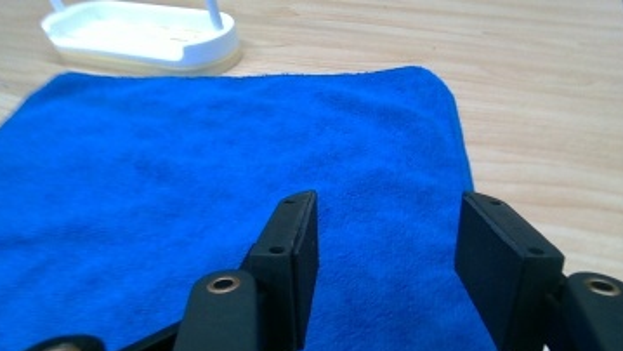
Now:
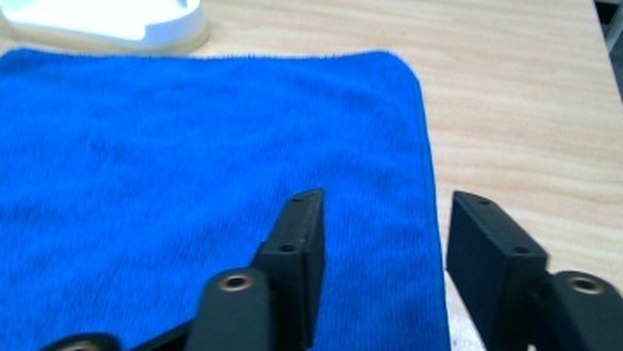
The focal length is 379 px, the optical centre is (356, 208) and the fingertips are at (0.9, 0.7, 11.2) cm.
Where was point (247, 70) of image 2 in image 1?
[281, 88]
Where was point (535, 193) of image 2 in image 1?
[580, 210]
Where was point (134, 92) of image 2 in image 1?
[172, 113]
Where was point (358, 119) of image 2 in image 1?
[394, 135]
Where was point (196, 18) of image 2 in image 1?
[231, 38]
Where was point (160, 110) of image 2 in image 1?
[198, 130]
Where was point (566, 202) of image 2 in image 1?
[614, 219]
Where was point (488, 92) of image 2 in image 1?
[525, 106]
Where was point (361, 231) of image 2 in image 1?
[405, 251]
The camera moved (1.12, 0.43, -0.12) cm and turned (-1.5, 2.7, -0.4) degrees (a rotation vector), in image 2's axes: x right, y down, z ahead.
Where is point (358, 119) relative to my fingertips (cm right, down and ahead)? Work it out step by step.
Match in image 1: (394, 135)
Lens distortion: small
Without the rotation = (394, 135) rotated by (1.5, -2.7, 0.4) degrees = (377, 125)
Parallax in x = 377 − 358 = 19 px
Pixels from centre = 377 − 356 = 21 px
Depth = (focal length × move right − pixels from centre × move ahead) ÷ parallax = (379 × 1.12 − 21 × (-0.12)) ÷ 19 = (424.48 − (-2.52)) ÷ 19 = 427 ÷ 19 = 22.5 cm
Right of the camera = (x − centre x) × depth ÷ focal length = (358 − 356) × 22.5 ÷ 379 = 0.1 cm
Down from the camera = (y − centre y) × depth ÷ focal length = (119 − 208) × 22.5 ÷ 379 = -5.3 cm
Offset = (right, down, depth) − fingertips = (0.1, -5.3, 22.5) − (0.9, 0.7, 11.2) = (-0.8, -6.0, 11.3) cm
If I closed now, would that point be between the fingertips? no
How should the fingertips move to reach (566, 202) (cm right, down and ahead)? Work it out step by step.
Match in image 1: (614, 219)
Lens distortion: small
Without the rotation = (614, 219) rotated by (1.5, -2.7, 0.4) degrees = (589, 211)
Parallax in x = 589 − 566 = 23 px
Pixels from centre = 589 − 356 = 233 px
Depth = (focal length × move right − pixels from centre × move ahead) ÷ parallax = (379 × 1.12 − 233 × (-0.12)) ÷ 23 = (424.48 − (-27.96)) ÷ 23 = 452.44 ÷ 23 = 19.7 cm
Right of the camera = (x − centre x) × depth ÷ focal length = (566 − 356) × 19.7 ÷ 379 = 10.9 cm
Down from the camera = (y − centre y) × depth ÷ focal length = (202 − 208) × 19.7 ÷ 379 = -0.3 cm
Offset = (right, down, depth) − fingertips = (10.9, -0.3, 19.7) − (0.9, 0.7, 11.2) = (10.0, -1.0, 8.5) cm
If I closed now, would that point be between the fingertips? no
